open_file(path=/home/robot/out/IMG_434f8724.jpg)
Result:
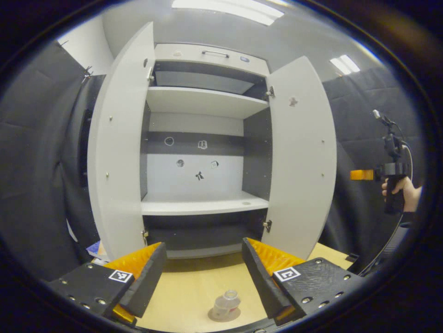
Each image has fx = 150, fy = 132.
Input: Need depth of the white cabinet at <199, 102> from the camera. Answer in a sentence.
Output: The camera is separated from the white cabinet at <199, 102> by 22.0 in.
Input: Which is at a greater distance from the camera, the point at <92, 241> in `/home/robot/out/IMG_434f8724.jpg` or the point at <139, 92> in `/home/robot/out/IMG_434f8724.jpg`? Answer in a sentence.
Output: Of the pair the point at <92, 241> in `/home/robot/out/IMG_434f8724.jpg` and the point at <139, 92> in `/home/robot/out/IMG_434f8724.jpg`, the one farther out is the point at <92, 241> in `/home/robot/out/IMG_434f8724.jpg`.
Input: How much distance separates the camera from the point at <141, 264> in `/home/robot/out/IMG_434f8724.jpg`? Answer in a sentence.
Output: Measured from the camera, the point at <141, 264> in `/home/robot/out/IMG_434f8724.jpg` is 3.3 in away.
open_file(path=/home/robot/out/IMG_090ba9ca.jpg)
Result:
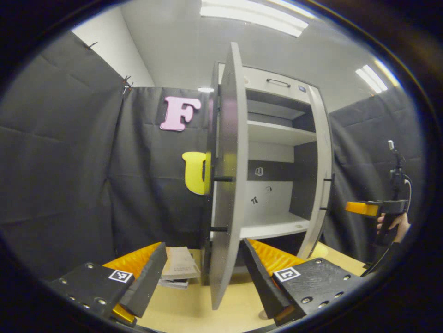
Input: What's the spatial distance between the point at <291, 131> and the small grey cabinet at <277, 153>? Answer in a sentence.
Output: The vector from the point at <291, 131> to the small grey cabinet at <277, 153> has a length of 10.8 in.
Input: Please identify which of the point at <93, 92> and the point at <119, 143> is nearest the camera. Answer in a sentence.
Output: Measured from the camera, the closer of the point at <93, 92> and the point at <119, 143> is the point at <93, 92>.
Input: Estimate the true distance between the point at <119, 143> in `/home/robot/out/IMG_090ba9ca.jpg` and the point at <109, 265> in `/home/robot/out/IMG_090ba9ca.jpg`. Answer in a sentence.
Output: distance from the point at <119, 143> in `/home/robot/out/IMG_090ba9ca.jpg` to the point at <109, 265> in `/home/robot/out/IMG_090ba9ca.jpg` is roughly 40.2 in
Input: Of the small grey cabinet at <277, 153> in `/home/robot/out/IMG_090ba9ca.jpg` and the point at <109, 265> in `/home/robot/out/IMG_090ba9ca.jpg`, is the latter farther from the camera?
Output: Nope.
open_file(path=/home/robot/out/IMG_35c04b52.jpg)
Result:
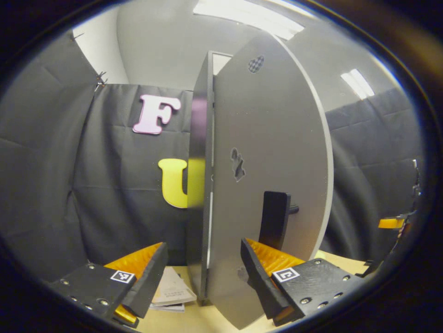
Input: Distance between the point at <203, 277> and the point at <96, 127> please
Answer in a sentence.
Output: Measured in 3D, the distance from the point at <203, 277> to the point at <96, 127> is 39.7 in.
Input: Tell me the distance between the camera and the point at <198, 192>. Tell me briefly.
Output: The depth of the point at <198, 192> is 15.8 in.
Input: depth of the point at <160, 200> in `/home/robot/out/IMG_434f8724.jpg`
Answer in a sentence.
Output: The estimated depth of the point at <160, 200> in `/home/robot/out/IMG_434f8724.jpg` from the camera is 21.5 in.
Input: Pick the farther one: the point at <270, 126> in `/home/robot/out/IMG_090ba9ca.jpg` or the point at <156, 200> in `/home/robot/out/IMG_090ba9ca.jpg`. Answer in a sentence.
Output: Ranking the point at <270, 126> in `/home/robot/out/IMG_090ba9ca.jpg` and the point at <156, 200> in `/home/robot/out/IMG_090ba9ca.jpg` by depth, the farther comes out as the point at <156, 200> in `/home/robot/out/IMG_090ba9ca.jpg`.
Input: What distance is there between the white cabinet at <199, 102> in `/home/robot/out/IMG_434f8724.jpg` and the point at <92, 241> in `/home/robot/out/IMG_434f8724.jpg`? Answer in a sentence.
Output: Taking depth into account, the white cabinet at <199, 102> in `/home/robot/out/IMG_434f8724.jpg` and the point at <92, 241> in `/home/robot/out/IMG_434f8724.jpg` are 48.8 in apart.
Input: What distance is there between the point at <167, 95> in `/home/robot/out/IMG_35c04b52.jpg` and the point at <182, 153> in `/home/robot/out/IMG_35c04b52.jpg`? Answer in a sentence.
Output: The point at <182, 153> in `/home/robot/out/IMG_35c04b52.jpg` lies at a distance from the point at <167, 95> in `/home/robot/out/IMG_35c04b52.jpg` of about 21.1 in.
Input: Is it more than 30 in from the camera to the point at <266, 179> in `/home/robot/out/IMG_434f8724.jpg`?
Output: Nope.
